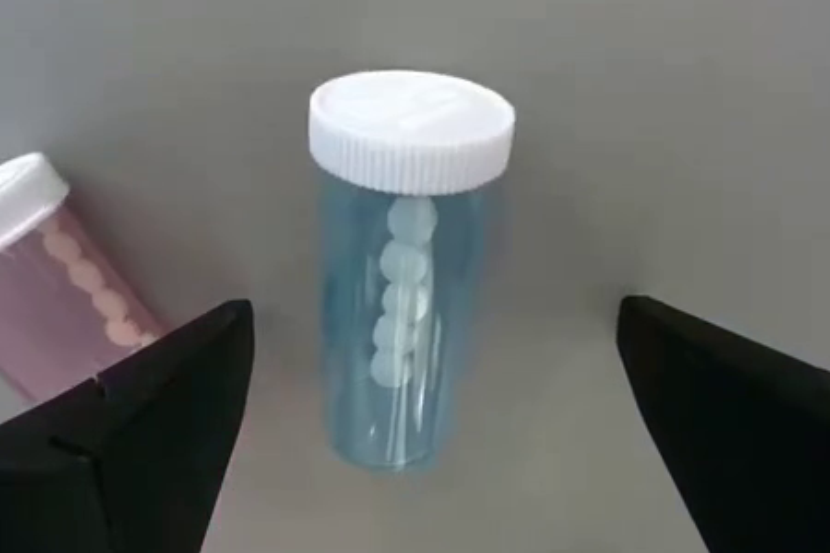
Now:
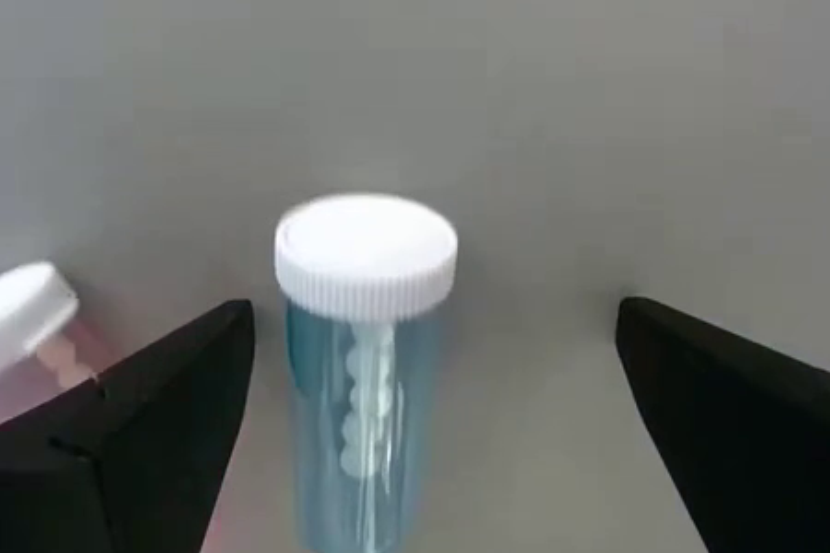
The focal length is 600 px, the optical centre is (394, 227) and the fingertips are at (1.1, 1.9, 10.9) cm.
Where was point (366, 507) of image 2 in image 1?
[398, 417]
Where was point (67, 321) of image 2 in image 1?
[60, 213]
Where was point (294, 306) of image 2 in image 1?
[330, 177]
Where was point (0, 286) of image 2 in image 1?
out of view
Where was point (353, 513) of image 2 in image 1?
[383, 422]
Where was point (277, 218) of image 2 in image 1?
[310, 91]
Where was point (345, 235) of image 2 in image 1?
[388, 101]
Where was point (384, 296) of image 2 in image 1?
[432, 168]
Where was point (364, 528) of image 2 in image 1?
[395, 437]
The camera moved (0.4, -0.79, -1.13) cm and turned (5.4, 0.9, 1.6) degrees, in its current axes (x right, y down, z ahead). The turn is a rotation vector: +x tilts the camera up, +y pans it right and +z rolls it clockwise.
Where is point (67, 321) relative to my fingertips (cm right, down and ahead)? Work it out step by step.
Same point in image 1: (60, 213)
Lens distortion: small
With the camera's turn undone = (60, 213) rotated by (-5.4, -0.9, -1.6) degrees = (47, 279)
Shift in y = 279 − 321 = -42 px
Pixels from centre = 279 − 227 = 52 px
Depth = (focal length × move down − pixels from centre × move ahead) ÷ shift = (600 × (-0.79) − 52 × (-1.13)) ÷ (-42) = (-474 − (-58.76)) ÷ (-42) = -415.24 ÷ (-42) = 9.9 cm
Right of the camera = (x − centre x) × depth ÷ focal length = (67 − 394) × 9.9 ÷ 600 = -5.4 cm
Down from the camera = (y − centre y) × depth ÷ focal length = (321 − 227) × 9.9 ÷ 600 = 1.6 cm
From the fingertips = (right, down, depth) − fingertips = (-5.4, 1.6, 9.9) − (1.1, 1.9, 10.9) = (-6.5, -0.3, -1.0) cm
Would the fingertips close on that exact spot? no
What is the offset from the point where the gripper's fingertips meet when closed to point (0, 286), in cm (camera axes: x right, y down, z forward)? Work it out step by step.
Same point in image 1: out of view, so can't triangulate
Estimated depth ≈ 9.8 cm
Right of the camera = (x − centre x) × depth ÷ focal length = (0 − 394) × 9.8 ÷ 600 = -6.4 cm
Down from the camera = (y − centre y) × depth ÷ focal length = (286 − 227) × 9.8 ÷ 600 = 1.0 cm
From the fingertips = (right, down, depth) − fingertips = (-6.4, 1.0, 9.8) − (1.1, 1.9, 10.9) = (-7.5, -0.9, -1.1) cm
Would the fingertips close on that exact spot? no
